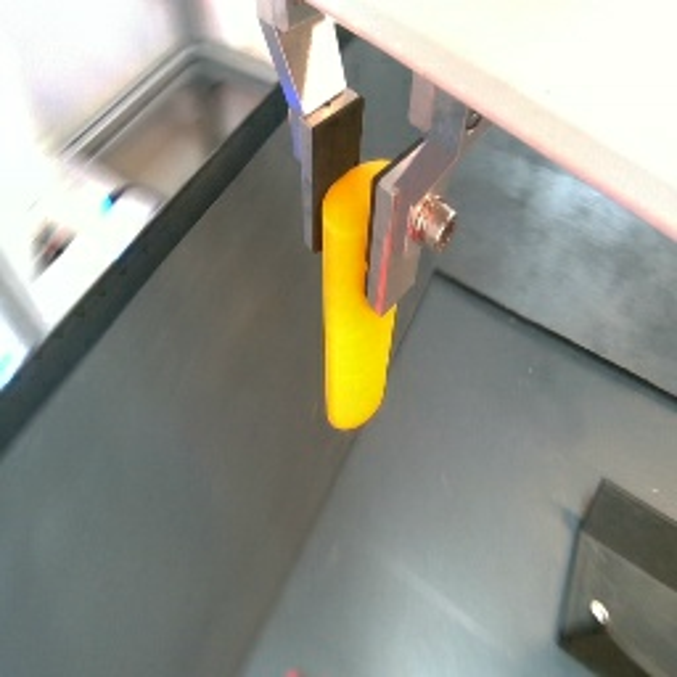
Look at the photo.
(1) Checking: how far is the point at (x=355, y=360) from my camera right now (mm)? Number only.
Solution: 177
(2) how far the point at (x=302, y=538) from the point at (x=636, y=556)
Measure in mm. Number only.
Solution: 283
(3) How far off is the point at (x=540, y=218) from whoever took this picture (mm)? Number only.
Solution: 445
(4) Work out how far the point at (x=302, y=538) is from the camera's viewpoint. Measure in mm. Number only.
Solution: 366
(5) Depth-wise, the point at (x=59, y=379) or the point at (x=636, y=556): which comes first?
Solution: point at (x=59, y=379)
